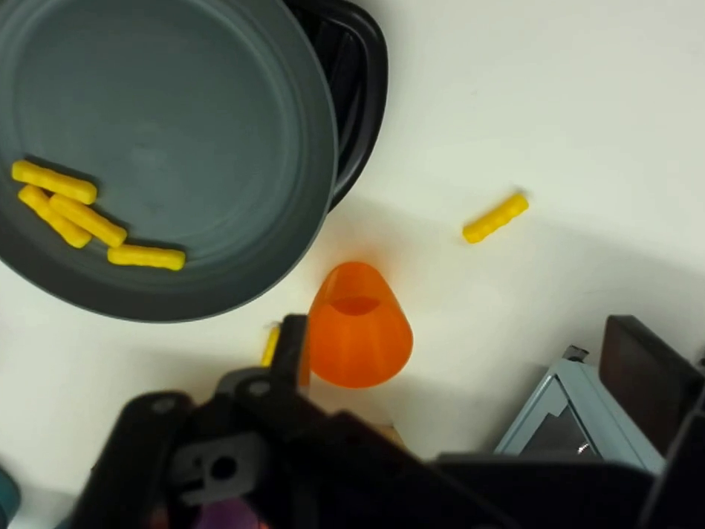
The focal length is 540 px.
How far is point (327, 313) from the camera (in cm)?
39.8
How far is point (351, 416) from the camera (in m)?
0.100
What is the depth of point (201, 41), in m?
0.343
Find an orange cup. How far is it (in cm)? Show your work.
Pixel: (357, 330)
Opposite edges: (360, 262), (360, 387)
Apparent size = 387 − 262 = 125 px
Real size ≈ 9.5 cm
Depth = focal length × real size / apparent size = 540 × 9.5 / 125 = 41.0 cm
